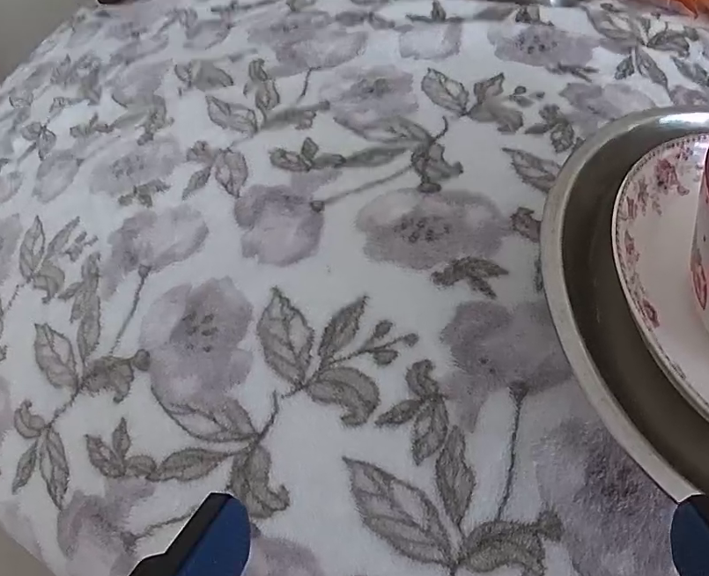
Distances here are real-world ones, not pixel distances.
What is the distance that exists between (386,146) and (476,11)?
172 millimetres

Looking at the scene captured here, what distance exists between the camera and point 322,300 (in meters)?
0.264

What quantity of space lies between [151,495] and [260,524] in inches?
2.22

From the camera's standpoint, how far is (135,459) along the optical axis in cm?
23.5

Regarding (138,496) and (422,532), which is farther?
(138,496)

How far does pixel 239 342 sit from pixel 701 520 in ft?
0.713

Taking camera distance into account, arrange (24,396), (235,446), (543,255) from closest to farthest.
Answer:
(543,255), (235,446), (24,396)

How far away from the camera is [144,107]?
1.289 feet

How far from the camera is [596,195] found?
8.17 inches

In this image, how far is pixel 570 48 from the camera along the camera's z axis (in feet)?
1.145

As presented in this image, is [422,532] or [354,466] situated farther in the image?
[354,466]

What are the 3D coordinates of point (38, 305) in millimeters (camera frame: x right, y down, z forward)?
(-203, 5, 303)

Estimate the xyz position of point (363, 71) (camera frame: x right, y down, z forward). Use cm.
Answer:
(0.1, -15.3, 36.2)

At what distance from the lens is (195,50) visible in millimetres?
432

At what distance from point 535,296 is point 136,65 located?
409 mm

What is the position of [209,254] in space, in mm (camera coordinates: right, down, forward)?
(-81, -20, 295)

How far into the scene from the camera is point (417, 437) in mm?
218

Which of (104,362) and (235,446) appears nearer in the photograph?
(235,446)

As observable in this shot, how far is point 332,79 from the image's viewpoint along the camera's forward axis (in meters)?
0.363

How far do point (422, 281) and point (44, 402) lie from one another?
0.217m

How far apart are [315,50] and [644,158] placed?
25.5cm

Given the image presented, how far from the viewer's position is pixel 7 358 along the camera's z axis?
0.285 metres

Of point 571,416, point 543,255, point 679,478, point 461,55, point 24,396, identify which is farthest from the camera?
point 461,55
